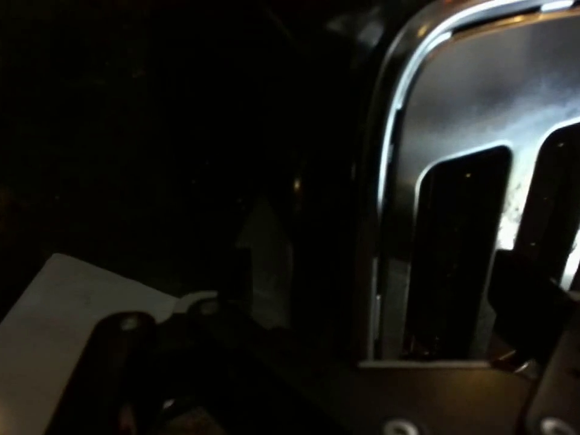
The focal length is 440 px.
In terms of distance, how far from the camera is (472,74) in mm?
124

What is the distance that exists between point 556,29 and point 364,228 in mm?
79

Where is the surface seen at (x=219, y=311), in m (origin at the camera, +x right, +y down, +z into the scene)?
(-0.018, 0.024, 0.112)

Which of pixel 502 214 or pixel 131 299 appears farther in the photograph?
pixel 131 299

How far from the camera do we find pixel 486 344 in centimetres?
19.9

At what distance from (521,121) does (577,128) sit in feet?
0.15

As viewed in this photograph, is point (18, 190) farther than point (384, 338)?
Yes

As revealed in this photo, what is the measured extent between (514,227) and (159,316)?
0.26 metres

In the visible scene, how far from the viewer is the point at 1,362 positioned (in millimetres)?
298

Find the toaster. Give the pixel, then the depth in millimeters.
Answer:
(519, 176), 153 millimeters

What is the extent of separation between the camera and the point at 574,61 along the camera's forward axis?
5.43 inches

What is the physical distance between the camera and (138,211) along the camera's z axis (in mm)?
291

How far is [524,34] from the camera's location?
0.409ft

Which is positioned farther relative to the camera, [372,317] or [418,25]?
[372,317]

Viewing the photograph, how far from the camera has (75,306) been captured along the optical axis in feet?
0.99

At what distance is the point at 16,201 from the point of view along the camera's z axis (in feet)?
0.84

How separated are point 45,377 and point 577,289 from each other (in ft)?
1.11

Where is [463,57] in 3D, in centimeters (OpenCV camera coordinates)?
(4.6, -4.3, 12.0)
